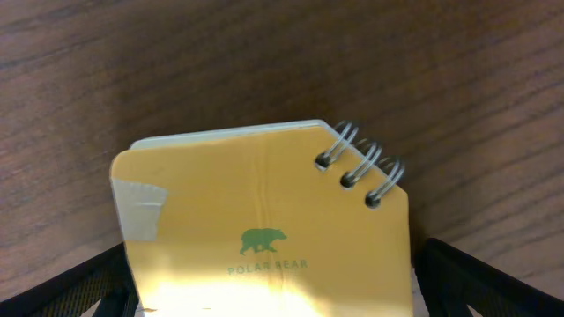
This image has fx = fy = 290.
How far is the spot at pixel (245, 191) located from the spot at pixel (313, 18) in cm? 5.4
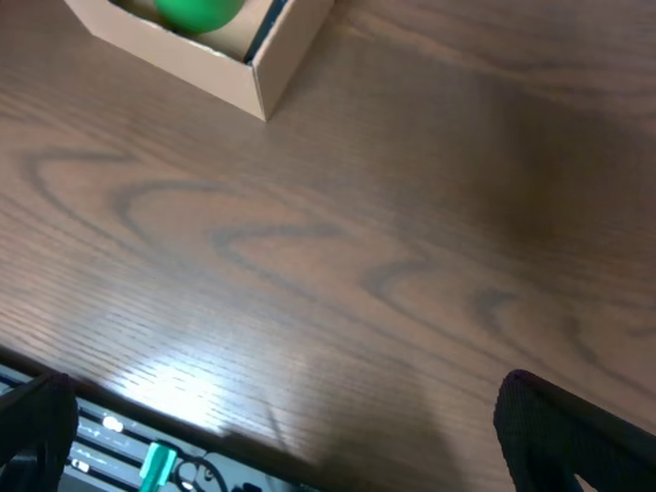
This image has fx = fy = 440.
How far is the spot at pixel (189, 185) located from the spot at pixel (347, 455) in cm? 27.0
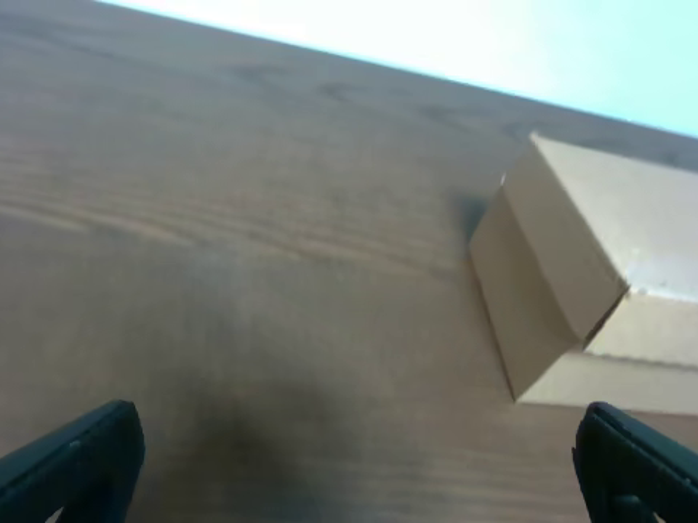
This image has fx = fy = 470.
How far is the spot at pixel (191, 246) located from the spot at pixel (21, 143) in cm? 14.8
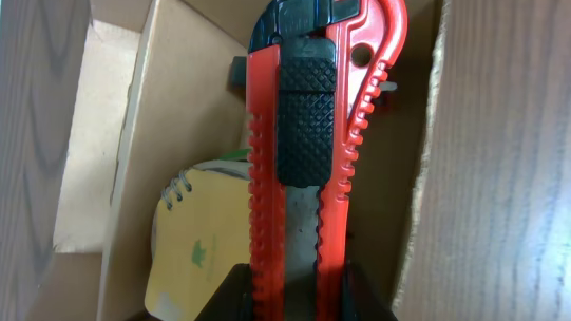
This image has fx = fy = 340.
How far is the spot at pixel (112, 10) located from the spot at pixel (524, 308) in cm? 32.7
